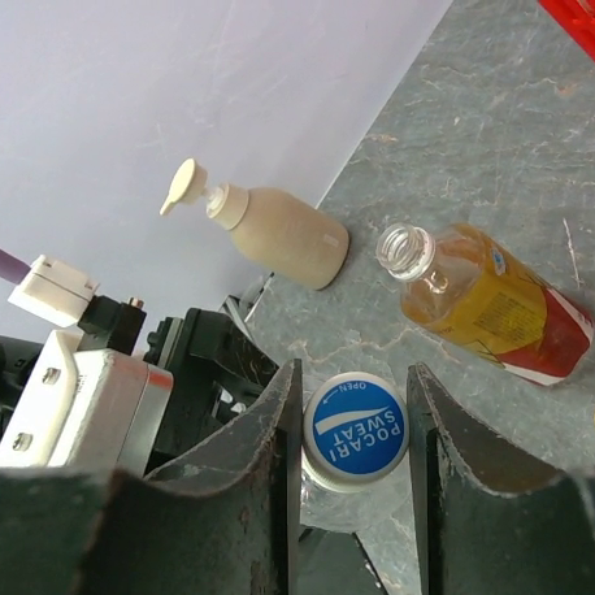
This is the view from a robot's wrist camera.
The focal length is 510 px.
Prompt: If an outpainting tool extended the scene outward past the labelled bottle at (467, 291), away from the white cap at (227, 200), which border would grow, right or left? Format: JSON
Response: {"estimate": "right"}

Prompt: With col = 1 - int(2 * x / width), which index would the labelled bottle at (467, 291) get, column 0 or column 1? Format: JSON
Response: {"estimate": "column 0"}

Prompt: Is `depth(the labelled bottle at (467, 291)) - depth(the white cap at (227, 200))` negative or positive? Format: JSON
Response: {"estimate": "negative"}

